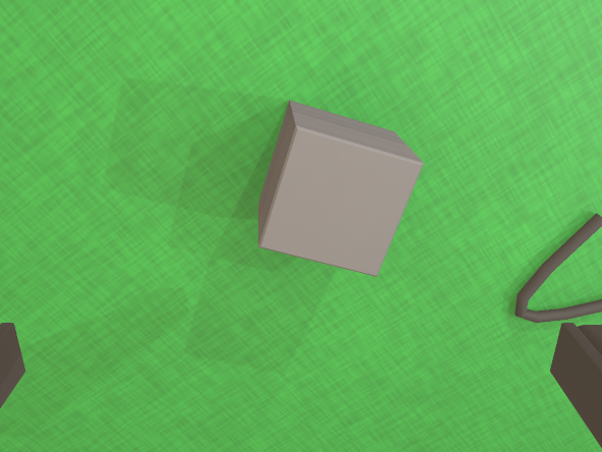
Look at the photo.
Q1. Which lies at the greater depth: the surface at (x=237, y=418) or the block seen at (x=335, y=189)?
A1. the surface at (x=237, y=418)

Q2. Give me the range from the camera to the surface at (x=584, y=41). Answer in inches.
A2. 7.0 in

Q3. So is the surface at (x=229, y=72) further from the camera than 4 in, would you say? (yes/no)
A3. yes

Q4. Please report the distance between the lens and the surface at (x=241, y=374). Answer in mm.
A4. 224 mm

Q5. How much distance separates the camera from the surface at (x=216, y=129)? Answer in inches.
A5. 7.2 in

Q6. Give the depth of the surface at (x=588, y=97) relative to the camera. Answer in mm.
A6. 187 mm

